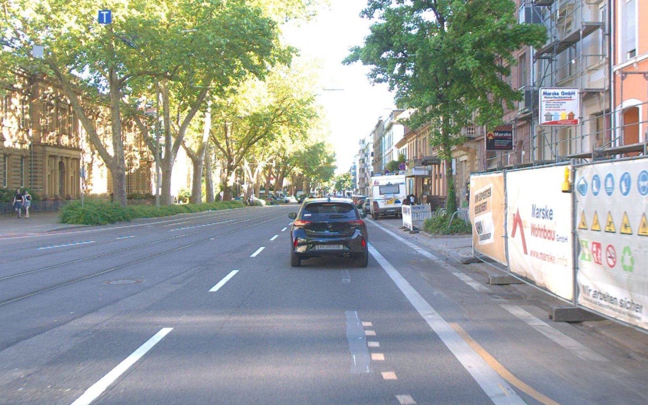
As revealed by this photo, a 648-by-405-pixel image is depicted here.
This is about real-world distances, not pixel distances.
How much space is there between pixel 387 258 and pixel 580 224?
8.16 metres

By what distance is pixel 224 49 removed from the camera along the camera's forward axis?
34065 millimetres

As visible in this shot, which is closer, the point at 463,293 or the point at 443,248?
the point at 463,293

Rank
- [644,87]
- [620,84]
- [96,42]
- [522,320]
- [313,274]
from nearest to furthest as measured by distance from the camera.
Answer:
[522,320] < [313,274] < [644,87] < [620,84] < [96,42]

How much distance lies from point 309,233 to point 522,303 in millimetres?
5175

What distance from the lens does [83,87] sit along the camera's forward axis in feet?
168

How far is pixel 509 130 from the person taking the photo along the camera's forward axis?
92.6 feet

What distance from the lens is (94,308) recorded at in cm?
911

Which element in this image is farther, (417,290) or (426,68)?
(426,68)

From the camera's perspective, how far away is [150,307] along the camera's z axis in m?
9.22

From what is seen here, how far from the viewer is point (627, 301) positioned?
7331 millimetres

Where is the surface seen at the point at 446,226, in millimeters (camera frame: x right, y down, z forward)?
(4652, 862, 24871)

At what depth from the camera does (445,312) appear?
8.85 metres

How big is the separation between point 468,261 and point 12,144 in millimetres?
42832

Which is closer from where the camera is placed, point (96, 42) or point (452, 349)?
point (452, 349)

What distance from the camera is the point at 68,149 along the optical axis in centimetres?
5623

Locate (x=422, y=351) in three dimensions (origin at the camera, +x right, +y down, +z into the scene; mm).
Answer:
(1001, 1440, 6691)

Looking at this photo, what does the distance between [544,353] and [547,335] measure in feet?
3.09

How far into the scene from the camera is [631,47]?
1983 cm

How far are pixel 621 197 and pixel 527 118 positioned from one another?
21857mm

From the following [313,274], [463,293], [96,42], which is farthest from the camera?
[96,42]

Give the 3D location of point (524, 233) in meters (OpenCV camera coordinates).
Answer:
(3.36, 0.50, 10.91)

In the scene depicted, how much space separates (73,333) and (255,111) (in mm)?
61951
